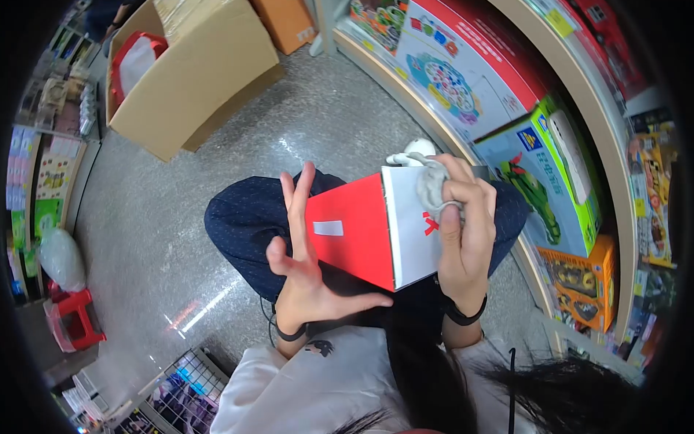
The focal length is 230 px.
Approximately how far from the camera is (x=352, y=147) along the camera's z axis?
58.2 centimetres

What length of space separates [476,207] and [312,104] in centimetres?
56.4

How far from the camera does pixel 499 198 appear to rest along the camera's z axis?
0.367 meters

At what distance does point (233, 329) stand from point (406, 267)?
0.707m

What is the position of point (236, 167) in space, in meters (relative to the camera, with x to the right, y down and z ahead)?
(-0.322, -0.144, 0.590)

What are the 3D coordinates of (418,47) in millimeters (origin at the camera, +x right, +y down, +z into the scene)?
(137, -319, 320)

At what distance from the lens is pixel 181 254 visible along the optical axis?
1.998ft

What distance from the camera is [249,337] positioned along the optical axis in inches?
24.64

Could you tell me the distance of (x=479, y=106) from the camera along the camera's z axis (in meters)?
0.319

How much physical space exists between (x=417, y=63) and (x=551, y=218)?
1.402 feet

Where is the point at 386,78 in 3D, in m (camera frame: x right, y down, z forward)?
(0.105, -0.362, 0.502)

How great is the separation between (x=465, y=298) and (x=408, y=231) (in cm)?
10.1

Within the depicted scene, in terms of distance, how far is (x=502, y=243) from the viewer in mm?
360

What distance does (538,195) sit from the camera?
1.084ft

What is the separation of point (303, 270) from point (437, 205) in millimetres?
121

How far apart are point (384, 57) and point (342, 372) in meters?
0.612

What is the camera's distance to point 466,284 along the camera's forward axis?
17.5 centimetres

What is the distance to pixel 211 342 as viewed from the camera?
622mm
